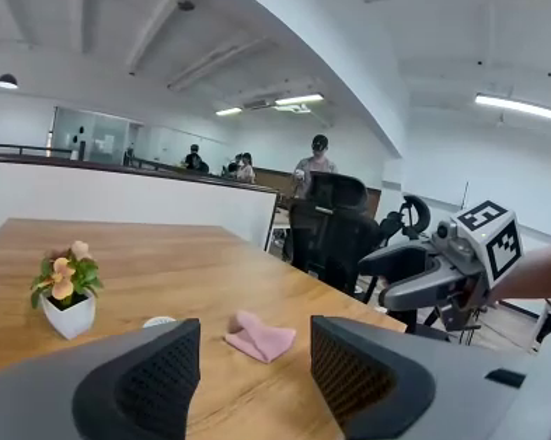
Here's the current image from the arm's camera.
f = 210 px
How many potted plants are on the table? One
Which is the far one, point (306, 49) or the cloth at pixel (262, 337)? point (306, 49)
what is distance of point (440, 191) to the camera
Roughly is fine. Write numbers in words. three hundred forty-six centimetres
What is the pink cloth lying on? The pink cloth is lying on the wooden table.
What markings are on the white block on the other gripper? It has black and white square marker patterns.
